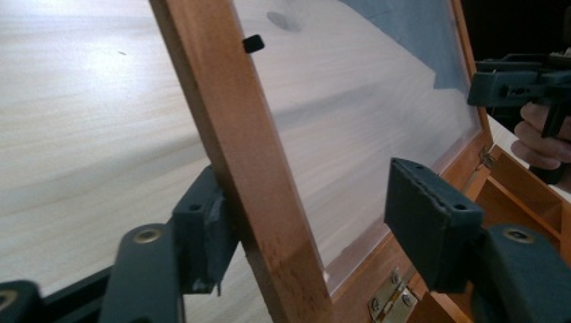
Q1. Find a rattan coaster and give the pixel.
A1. Not found.

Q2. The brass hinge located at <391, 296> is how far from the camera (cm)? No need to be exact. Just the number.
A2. 10

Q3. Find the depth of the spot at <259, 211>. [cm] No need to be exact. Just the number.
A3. 7

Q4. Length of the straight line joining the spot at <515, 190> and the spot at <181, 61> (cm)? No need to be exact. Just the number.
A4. 29

